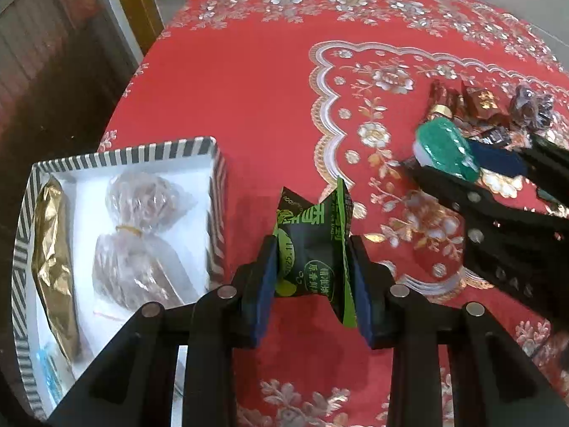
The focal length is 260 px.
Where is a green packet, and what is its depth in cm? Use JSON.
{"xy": [312, 233], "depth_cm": 10.3}
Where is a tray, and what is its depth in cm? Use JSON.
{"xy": [192, 164], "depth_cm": 17.6}
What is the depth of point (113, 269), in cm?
11.5
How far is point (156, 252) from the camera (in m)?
0.14
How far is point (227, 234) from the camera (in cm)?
17.2
